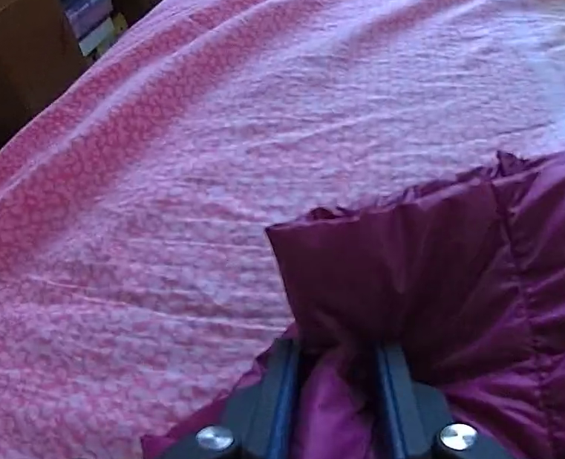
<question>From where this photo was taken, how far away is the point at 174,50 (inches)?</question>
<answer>11.1 in</answer>
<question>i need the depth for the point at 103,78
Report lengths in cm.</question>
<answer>28.3 cm</answer>
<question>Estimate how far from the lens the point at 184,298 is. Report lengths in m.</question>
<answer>0.146 m</answer>
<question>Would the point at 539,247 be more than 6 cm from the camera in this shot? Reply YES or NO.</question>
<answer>YES</answer>
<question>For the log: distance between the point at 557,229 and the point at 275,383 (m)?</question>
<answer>0.080 m</answer>
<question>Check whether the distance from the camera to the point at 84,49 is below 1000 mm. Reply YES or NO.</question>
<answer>NO</answer>
